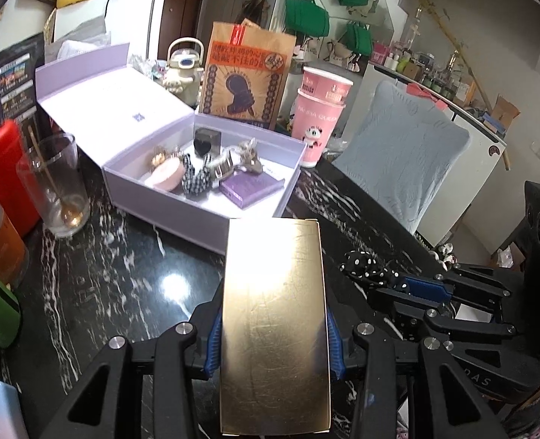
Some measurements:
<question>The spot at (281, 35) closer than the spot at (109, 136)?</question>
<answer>no</answer>
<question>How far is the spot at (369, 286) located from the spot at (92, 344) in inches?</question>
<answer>9.6 in</answer>
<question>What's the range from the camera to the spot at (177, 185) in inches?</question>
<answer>12.2 in</answer>
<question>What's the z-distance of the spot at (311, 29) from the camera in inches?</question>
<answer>56.5 in</answer>
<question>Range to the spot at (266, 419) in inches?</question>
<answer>2.5 in</answer>
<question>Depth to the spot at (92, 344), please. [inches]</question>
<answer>5.6 in</answer>
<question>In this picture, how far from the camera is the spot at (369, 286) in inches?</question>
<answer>5.6 in</answer>
